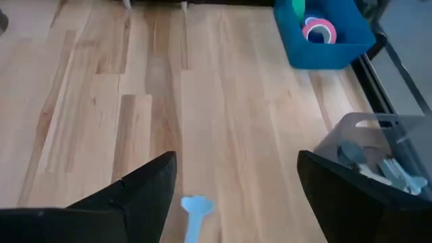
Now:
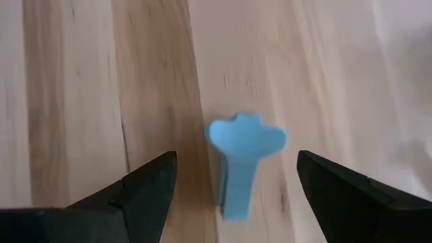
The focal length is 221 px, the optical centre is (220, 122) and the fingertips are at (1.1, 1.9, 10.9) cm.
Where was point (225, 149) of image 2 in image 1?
[187, 209]
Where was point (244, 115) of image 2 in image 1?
[197, 195]
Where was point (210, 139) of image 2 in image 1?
[182, 205]
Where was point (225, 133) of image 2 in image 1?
[188, 202]
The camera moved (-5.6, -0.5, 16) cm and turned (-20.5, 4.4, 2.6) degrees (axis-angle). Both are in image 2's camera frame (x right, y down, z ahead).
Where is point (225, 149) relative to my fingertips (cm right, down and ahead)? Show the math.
In image 1: (187, 209)
Lens distortion: small
Corrected for the turn = (187, 209) rotated by (20.5, -4.4, -2.6) degrees = (174, 128)
Disparity in x = 174 − 225 = -51 px
Pixels from centre = 174 − 220 = -46 px
Depth = (focal length × move right − pixels from centre × move ahead) ÷ disparity = (221 × (-5.6) − (-46) × 16) ÷ (-51) = (-1237.6 − (-736)) ÷ (-51) = -501.6 ÷ (-51) = 9.8 cm
Right of the camera = (x − centre x) × depth ÷ focal length = (225 − 220) × 9.8 ÷ 221 = 0.2 cm
Down from the camera = (y − centre y) × depth ÷ focal length = (149 − 122) × 9.8 ÷ 221 = 1.2 cm
From the fingertips = (right, down, depth) − fingertips = (0.2, 1.2, 9.8) − (1.1, 1.9, 10.9) = (-0.9, -0.7, -1.1) cm
If I closed now, would that point be between the fingertips? yes
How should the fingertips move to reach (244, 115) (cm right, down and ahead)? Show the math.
In image 1: (197, 195)
Lens distortion: small
Corrected for the turn = (197, 195) rotated by (20.5, -4.4, -2.6) degrees = (183, 115)
Disparity in x = 183 − 244 = -61 px
Pixels from centre = 183 − 220 = -37 px
Depth = (focal length × move right − pixels from centre × move ahead) ÷ disparity = (221 × (-5.6) − (-37) × 16) ÷ (-61) = (-1237.6 − (-592)) ÷ (-61) = -645.6 ÷ (-61) = 10.6 cm
Right of the camera = (x − centre x) × depth ÷ focal length = (244 − 220) × 10.6 ÷ 221 = 1.2 cm
Down from the camera = (y − centre y) × depth ÷ focal length = (115 − 122) × 10.6 ÷ 221 = -0.3 cm
From the fingertips = (right, down, depth) − fingertips = (1.2, -0.3, 10.6) − (1.1, 1.9, 10.9) = (0.1, -2.2, -0.3) cm
If I closed now, would that point be between the fingertips? no
